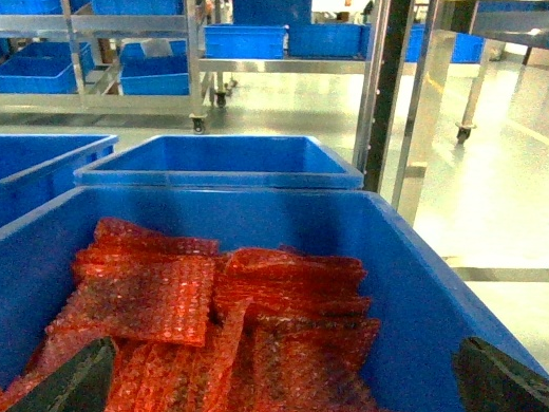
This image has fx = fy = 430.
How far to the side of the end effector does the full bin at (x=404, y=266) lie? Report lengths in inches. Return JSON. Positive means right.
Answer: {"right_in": 4.5}
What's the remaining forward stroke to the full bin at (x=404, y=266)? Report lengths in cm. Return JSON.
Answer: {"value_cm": 20.8}
